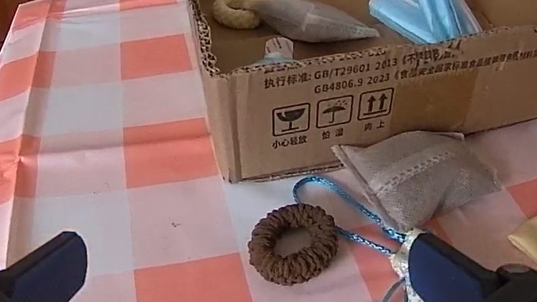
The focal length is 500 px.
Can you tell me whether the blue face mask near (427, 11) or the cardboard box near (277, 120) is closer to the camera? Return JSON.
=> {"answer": "cardboard box"}
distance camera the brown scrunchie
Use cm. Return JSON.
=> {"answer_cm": 23.0}
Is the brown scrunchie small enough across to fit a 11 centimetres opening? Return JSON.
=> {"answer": true}
